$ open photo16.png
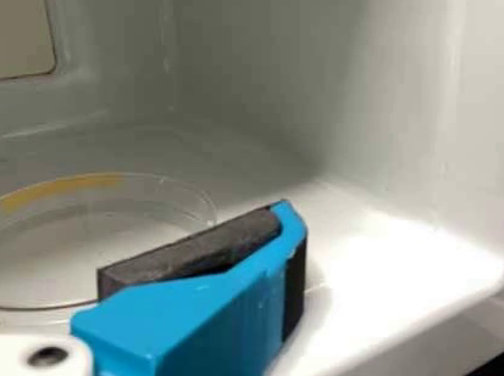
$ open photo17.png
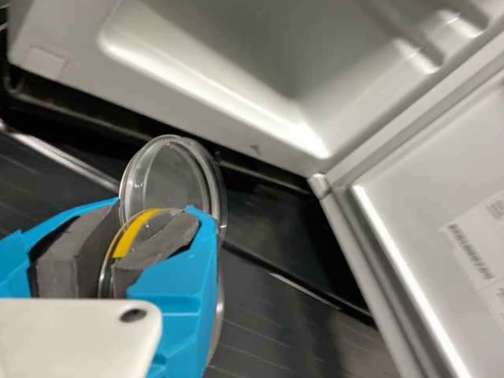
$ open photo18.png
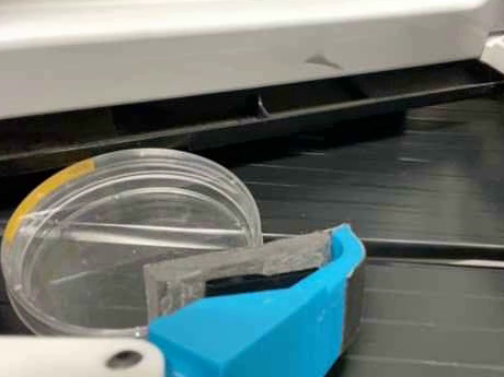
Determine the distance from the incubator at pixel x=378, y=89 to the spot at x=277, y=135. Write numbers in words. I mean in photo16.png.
Eight centimetres
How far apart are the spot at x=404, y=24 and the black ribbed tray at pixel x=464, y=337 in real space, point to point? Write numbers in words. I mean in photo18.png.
Seventeen centimetres
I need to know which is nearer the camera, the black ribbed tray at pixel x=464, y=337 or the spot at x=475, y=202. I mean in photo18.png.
The black ribbed tray at pixel x=464, y=337
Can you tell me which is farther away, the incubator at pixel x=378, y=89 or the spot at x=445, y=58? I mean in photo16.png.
The incubator at pixel x=378, y=89
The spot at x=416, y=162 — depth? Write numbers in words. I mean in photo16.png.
Twenty-two centimetres
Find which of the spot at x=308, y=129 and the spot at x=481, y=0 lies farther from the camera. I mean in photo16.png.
The spot at x=308, y=129
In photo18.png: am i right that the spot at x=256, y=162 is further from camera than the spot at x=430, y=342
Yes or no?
Yes
